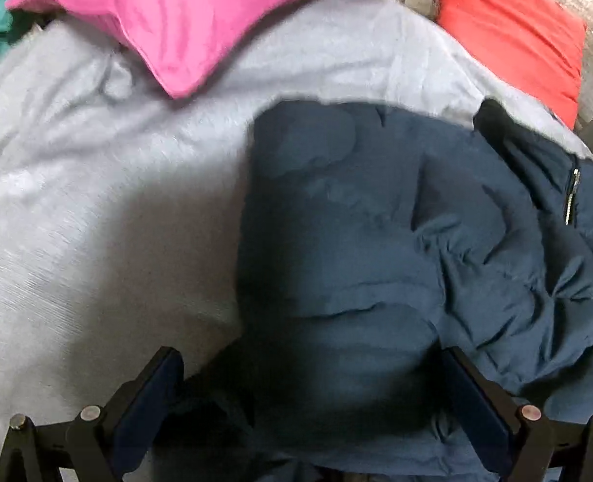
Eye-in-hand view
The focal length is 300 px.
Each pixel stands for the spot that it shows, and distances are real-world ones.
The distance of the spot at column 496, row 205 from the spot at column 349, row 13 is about 0.273m.
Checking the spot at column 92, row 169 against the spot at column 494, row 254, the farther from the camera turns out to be the spot at column 92, row 169.
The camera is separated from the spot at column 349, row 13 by 0.265m.
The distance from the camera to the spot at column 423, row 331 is 0.093m.
